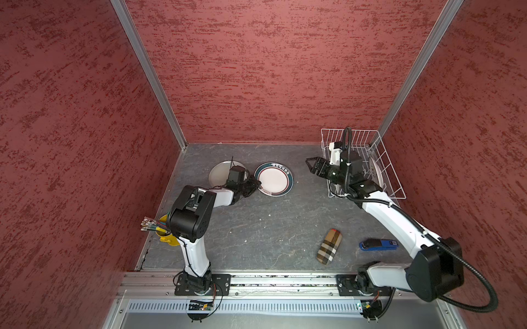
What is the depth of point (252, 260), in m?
0.816
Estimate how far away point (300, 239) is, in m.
0.871
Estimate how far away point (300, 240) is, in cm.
86.9
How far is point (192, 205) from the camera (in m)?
0.573
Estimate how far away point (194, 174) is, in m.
1.096
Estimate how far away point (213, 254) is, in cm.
82.7
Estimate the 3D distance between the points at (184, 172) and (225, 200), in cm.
52.2
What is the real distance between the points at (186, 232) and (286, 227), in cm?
50.4
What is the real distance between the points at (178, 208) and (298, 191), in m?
0.638
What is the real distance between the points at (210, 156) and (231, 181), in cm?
44.7
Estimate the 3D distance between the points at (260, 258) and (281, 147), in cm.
66.1
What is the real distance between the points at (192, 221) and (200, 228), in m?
0.028
